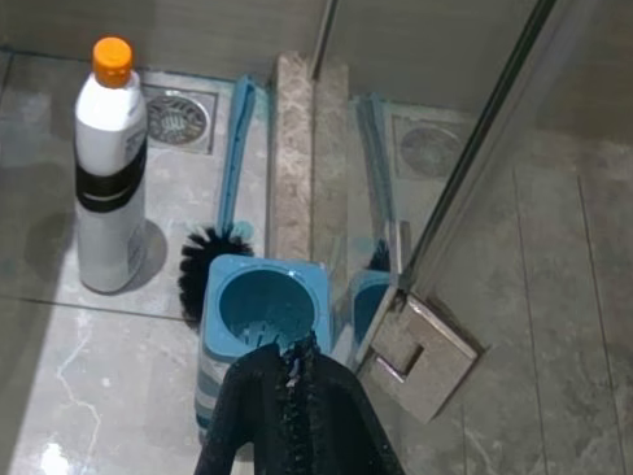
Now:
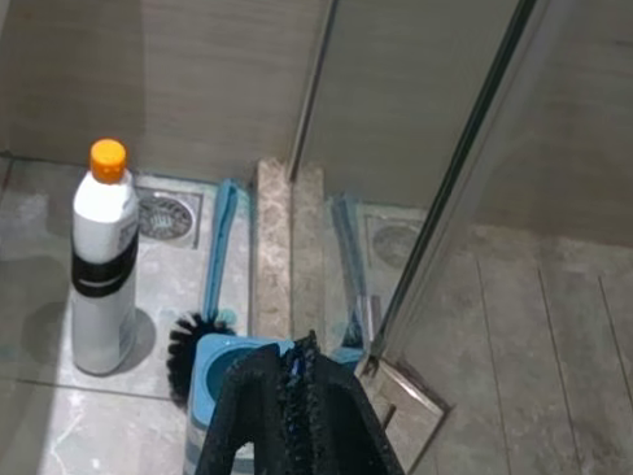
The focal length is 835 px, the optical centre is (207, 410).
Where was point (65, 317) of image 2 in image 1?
[70, 230]
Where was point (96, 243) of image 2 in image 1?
[101, 154]
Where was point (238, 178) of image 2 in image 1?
[256, 75]
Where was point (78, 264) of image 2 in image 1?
[82, 176]
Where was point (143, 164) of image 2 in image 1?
[153, 59]
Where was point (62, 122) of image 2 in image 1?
[65, 12]
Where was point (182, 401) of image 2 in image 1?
[194, 322]
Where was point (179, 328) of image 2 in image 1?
[192, 244]
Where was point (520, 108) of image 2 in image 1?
[589, 9]
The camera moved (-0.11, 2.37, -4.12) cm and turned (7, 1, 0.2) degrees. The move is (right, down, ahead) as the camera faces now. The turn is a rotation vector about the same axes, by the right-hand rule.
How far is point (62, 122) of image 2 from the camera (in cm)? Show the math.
In image 1: (65, 12)
Lens distortion: small
Corrected for the turn = (65, 12) rotated by (-7, -1, -0.2) degrees = (56, 130)
Disparity in y = 130 - 122 = 8 px, too small to triangulate
Depth: about 102.7 cm
